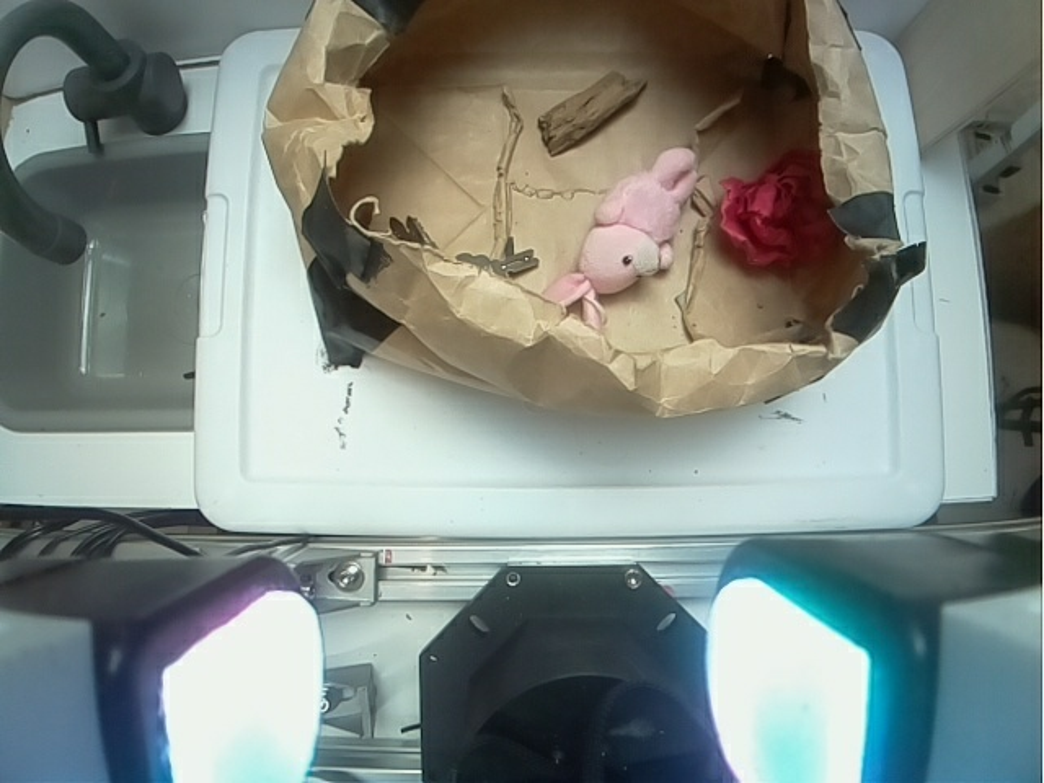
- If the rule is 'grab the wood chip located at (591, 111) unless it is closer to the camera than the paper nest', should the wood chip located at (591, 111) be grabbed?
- Yes
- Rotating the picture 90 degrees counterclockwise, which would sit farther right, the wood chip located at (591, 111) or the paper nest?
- The paper nest
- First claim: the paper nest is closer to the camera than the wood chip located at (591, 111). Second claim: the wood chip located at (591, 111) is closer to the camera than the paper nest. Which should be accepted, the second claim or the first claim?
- The first claim
